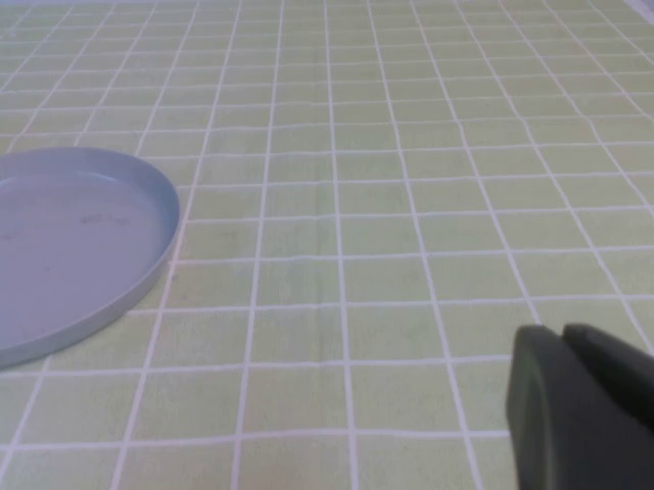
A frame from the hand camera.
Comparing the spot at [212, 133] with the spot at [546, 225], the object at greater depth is the spot at [212, 133].
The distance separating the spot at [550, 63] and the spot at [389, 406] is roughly 42 cm.
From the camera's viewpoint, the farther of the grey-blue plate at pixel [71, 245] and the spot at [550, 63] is the spot at [550, 63].
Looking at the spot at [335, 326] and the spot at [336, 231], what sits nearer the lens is the spot at [335, 326].
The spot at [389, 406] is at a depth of 28 cm.
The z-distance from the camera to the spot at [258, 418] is 28 cm.
